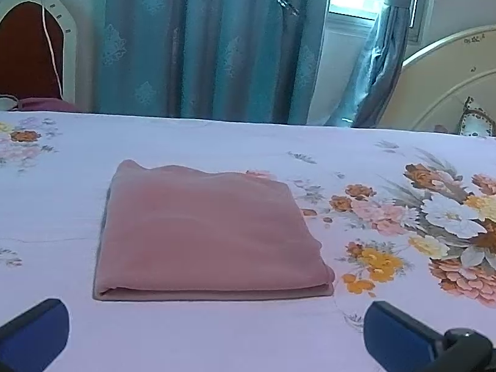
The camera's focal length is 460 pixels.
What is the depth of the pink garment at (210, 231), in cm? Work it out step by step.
True size ≈ 25.5 cm
Edges: (103, 229), (311, 234)
Apparent size = √((311 - 103)² + (234 - 229)²) = 208 px
Depth = focal length · true size / apparent size = 460 · 25.5 / 208 = 56.4 cm
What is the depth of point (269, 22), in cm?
164.6
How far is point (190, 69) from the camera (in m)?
1.714
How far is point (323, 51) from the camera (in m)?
1.781
